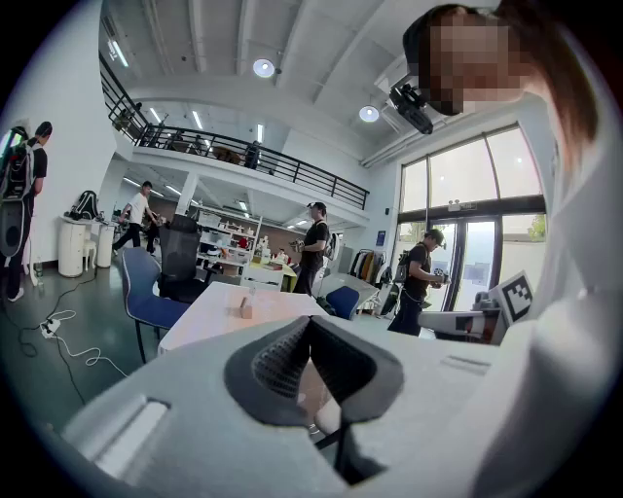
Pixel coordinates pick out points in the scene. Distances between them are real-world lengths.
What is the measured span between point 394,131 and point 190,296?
21.102ft

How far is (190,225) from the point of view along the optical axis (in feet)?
4.577

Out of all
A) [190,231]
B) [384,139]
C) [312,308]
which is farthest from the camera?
[384,139]

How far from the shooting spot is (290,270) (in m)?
2.251

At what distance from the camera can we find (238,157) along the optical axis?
12.310 ft

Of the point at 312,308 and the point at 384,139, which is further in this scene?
the point at 384,139

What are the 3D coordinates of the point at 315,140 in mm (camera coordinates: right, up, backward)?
(182, 3578, -4396)

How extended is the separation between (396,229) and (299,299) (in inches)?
153.54

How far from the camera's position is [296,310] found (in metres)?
0.791

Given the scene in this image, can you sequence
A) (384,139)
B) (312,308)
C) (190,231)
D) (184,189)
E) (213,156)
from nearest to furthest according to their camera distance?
1. (312,308)
2. (190,231)
3. (184,189)
4. (213,156)
5. (384,139)

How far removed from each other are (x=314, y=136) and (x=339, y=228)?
356.8cm

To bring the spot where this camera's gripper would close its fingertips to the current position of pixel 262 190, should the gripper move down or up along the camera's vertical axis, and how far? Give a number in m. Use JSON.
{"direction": "up", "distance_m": 1.487}

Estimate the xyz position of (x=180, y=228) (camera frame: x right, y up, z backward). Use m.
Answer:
(-1.407, 0.186, -1.284)

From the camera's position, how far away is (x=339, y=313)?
121.3 centimetres

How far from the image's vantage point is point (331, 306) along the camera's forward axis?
1.299 meters

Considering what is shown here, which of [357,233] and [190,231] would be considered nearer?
[190,231]

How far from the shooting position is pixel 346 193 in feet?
15.104

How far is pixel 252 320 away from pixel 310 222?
568.2cm

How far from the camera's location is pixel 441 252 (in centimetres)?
260.1

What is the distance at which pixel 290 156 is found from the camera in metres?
4.125

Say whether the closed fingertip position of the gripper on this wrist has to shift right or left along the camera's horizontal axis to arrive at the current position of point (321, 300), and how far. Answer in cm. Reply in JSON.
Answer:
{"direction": "right", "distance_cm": 10.9}

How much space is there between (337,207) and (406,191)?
2.175m

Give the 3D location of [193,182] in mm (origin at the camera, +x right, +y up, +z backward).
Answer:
(-2930, 1576, -2939)

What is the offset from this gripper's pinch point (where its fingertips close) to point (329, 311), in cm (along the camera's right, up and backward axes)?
(15.5, -52.2, -108.8)

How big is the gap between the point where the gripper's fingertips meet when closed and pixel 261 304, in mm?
750

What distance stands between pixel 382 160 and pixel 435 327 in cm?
560.3

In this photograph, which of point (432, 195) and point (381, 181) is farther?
point (381, 181)
